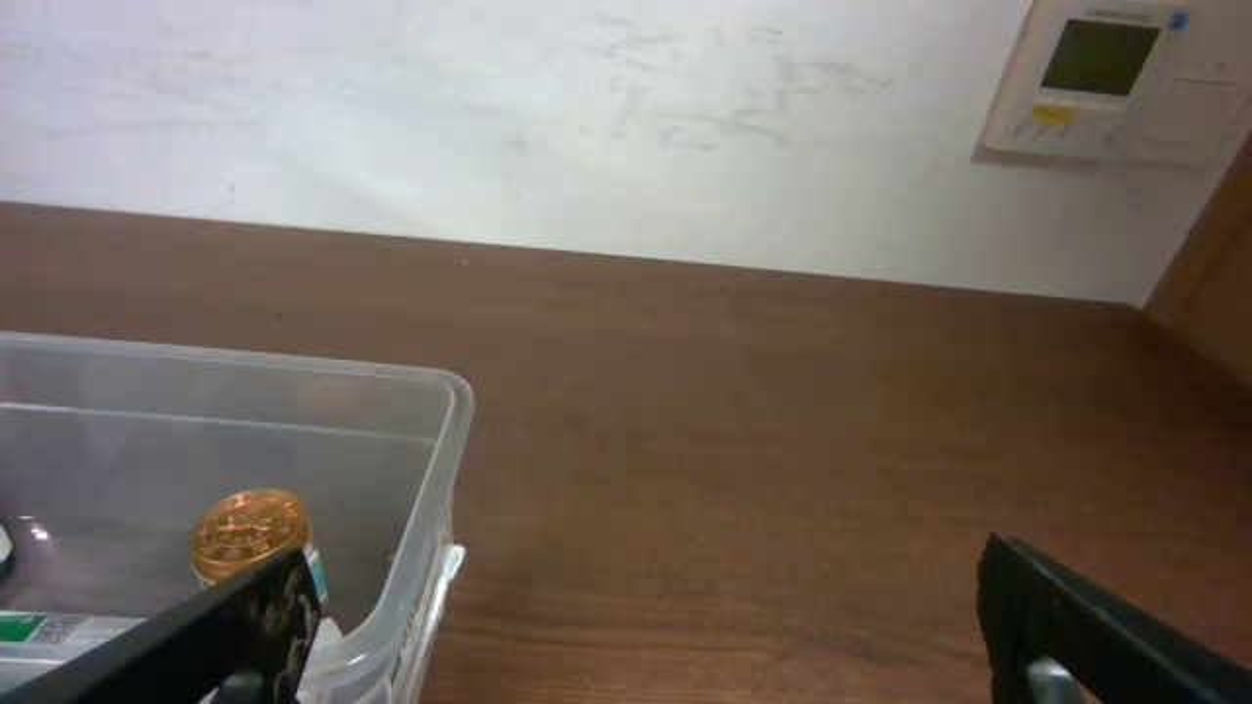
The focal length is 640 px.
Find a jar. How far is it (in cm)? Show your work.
Location: (255, 525)
Edge pixels: (195, 531), (315, 548)
Size in pixels = sqrt((315 - 195)**2 + (548 - 531)**2) = 121 px
True size ~ 4.3 cm
Depth = focal length * true size / size in pixels = 640 * 4.3 / 121 = 22.7 cm
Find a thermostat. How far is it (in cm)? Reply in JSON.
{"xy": [1088, 67], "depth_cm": 52.2}
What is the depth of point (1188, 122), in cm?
55.0
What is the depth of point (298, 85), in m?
0.54
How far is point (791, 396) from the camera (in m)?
0.45
